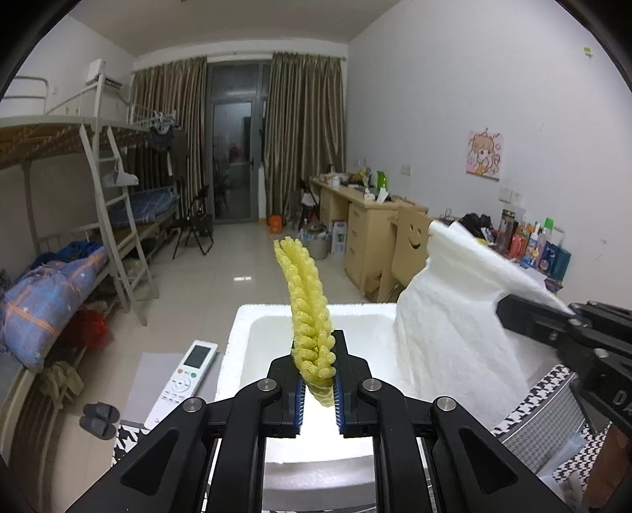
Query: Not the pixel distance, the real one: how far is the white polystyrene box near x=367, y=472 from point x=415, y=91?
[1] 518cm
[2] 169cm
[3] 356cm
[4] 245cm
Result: 4
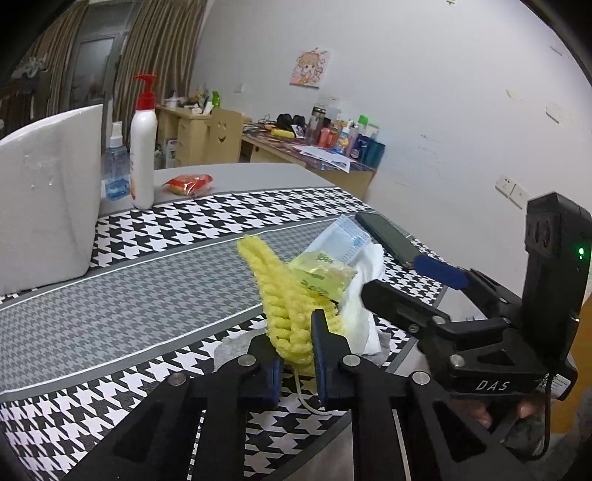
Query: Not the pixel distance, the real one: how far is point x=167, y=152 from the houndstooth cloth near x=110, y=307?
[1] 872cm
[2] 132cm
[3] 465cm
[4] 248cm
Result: 4
